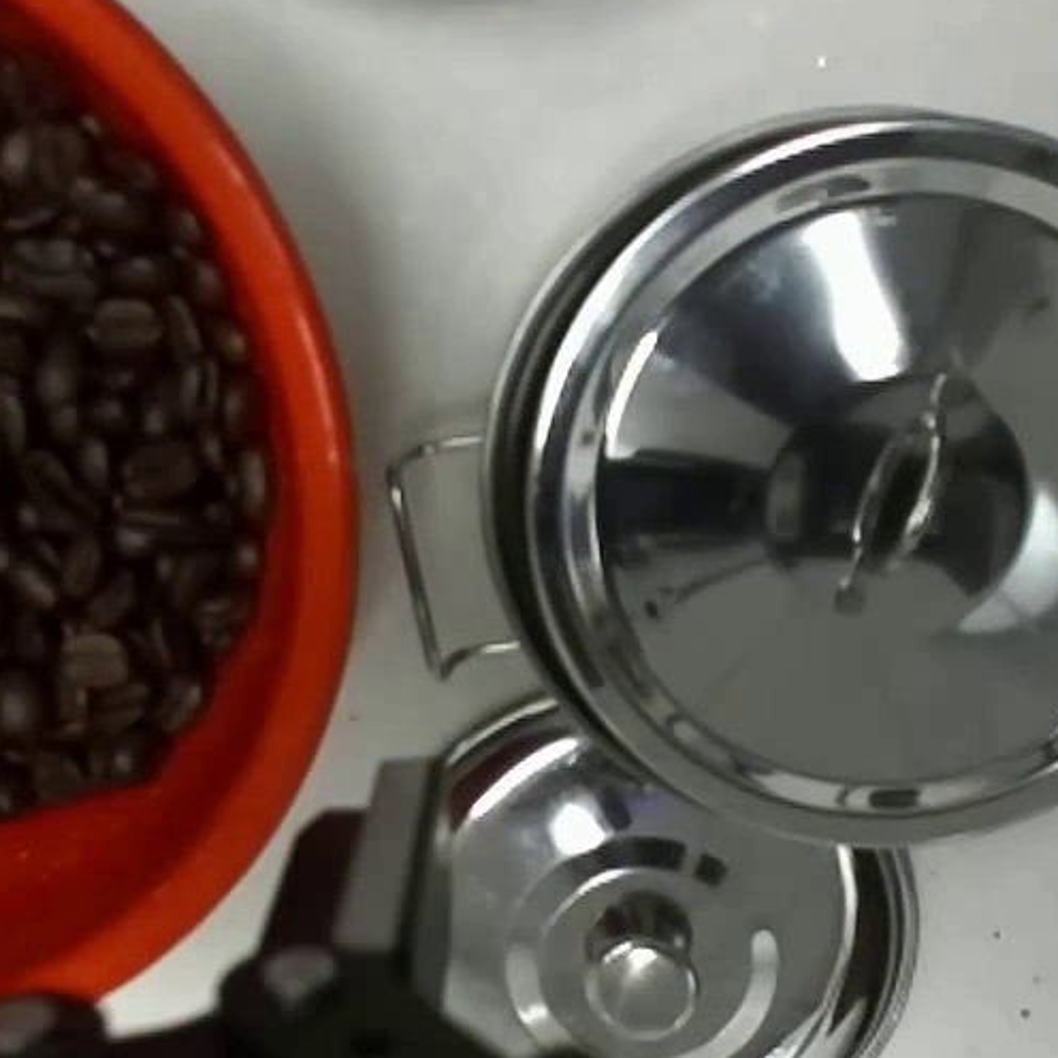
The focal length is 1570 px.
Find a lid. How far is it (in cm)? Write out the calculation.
Location: (888, 393)
Endpoints: (883, 116), (883, 841)
Size in the image = 841 - 116 = 725 px
Physical size ~ 9.7 cm
Depth = focal length * physical size / size in the image = 1570 * 9.7 / 725 = 21.0 cm
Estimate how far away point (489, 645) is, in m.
0.25
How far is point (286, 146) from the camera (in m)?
0.23
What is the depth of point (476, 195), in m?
0.23
